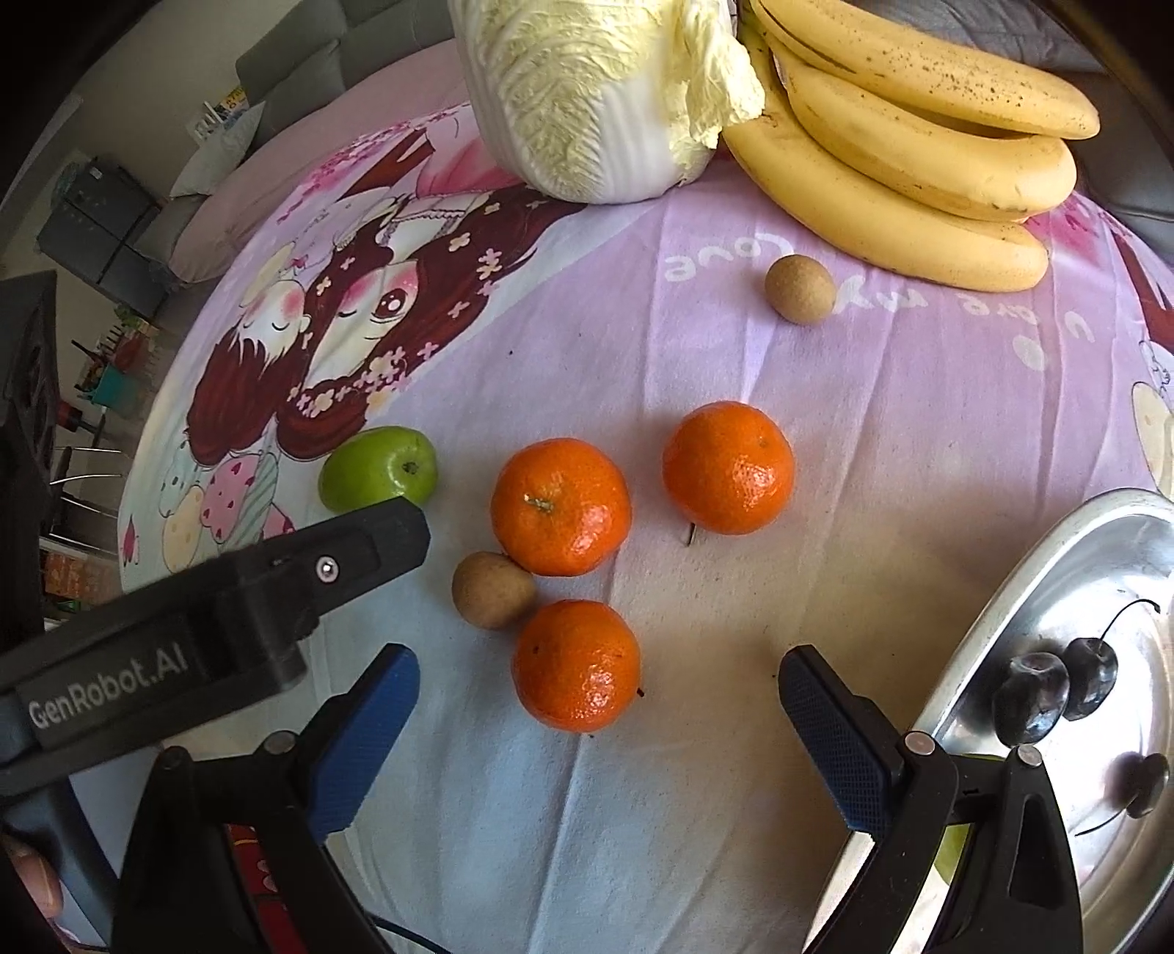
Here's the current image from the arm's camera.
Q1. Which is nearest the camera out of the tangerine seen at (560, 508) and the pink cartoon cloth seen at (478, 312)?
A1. The tangerine.

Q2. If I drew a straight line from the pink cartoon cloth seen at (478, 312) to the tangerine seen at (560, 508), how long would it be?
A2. Approximately 11.6 centimetres.

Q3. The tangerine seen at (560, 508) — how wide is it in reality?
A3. Approximately 3.8 centimetres.

